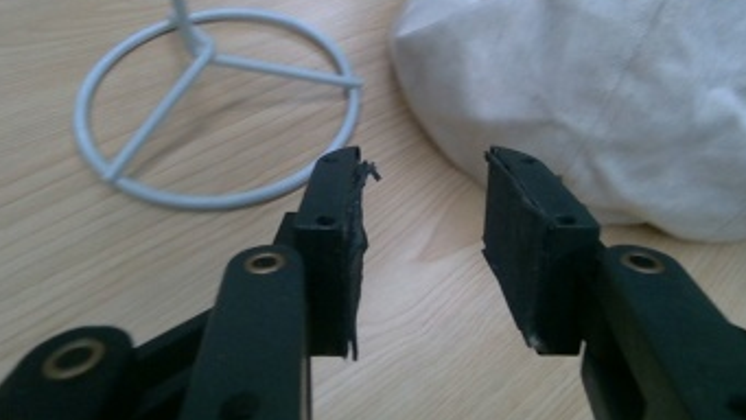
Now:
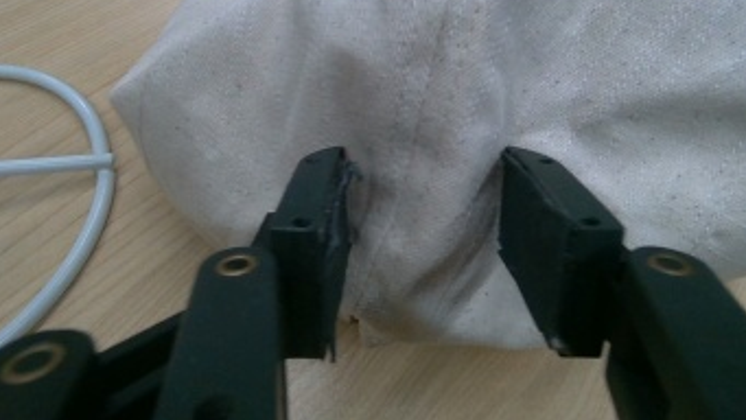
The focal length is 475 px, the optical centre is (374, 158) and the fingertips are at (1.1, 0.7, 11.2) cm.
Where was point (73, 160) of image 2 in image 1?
[335, 79]
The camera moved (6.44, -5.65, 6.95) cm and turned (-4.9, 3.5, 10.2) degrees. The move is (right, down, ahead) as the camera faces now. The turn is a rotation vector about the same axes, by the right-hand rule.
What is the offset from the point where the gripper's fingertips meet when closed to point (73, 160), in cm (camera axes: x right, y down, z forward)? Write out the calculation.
Same point in image 1: (335, 79)
Lens distortion: small
With the camera's turn undone = (335, 79) rotated by (4.9, -3.5, -10.2) degrees = (287, 47)
Shift in x = 287 - 73 = 214 px
Pixels from centre = 287 - 374 = -87 px
Depth = (focal length * move right - pixels from centre * move ahead) / shift = (475 * 6.44 - (-87) * 6.95) / 214 = (3059 - (-604.65)) / 214 = 3663.65 / 214 = 17.1 cm
Right of the camera = (x - centre x) * depth / focal length = (73 - 374) * 17.1 / 475 = -10.8 cm
Down from the camera = (y - centre y) * depth / focal length = (160 - 158) * 17.1 / 475 = 0.1 cm
From the fingertips = (right, down, depth) - fingertips = (-10.8, 0.1, 17.1) - (1.1, 0.7, 11.2) = (-11.9, -0.6, 5.9) cm
Between the fingers? no
